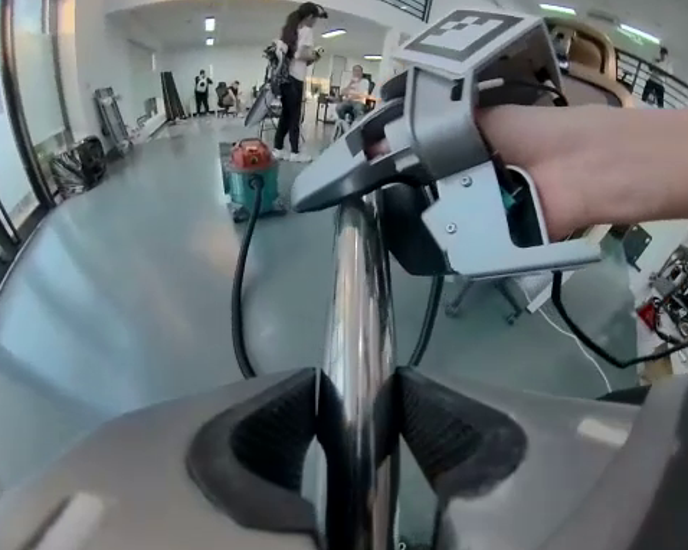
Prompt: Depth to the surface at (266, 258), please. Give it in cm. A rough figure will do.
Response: Approximately 113 centimetres

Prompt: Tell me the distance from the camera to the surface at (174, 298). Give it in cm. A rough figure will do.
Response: Approximately 88 centimetres

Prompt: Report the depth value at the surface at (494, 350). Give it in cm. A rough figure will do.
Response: Approximately 86 centimetres

